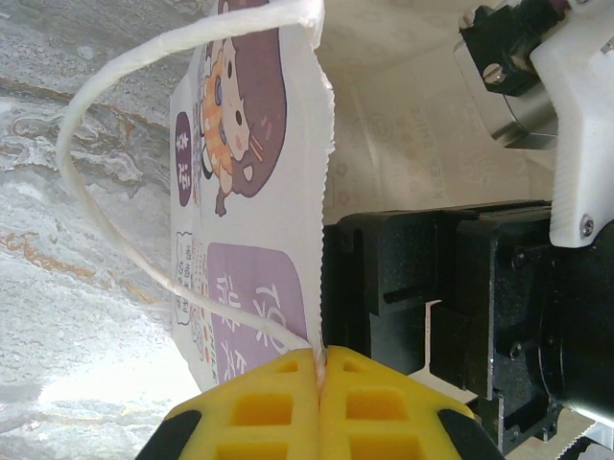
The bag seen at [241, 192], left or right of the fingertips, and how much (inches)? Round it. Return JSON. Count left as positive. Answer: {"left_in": 1}
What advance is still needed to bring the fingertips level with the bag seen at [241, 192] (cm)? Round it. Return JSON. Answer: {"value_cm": 5}
